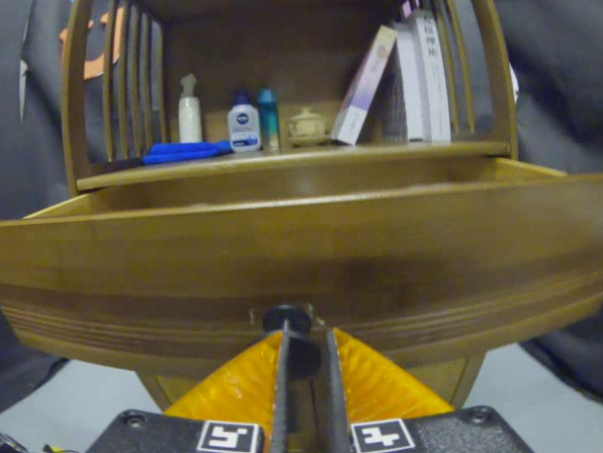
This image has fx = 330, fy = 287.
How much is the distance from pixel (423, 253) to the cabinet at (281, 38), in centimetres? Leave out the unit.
68
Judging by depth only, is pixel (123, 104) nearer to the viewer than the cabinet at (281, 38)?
Yep.
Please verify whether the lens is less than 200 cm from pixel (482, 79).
Yep.
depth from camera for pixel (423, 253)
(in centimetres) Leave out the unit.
14
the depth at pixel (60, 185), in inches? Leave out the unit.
38
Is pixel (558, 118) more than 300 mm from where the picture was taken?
Yep.
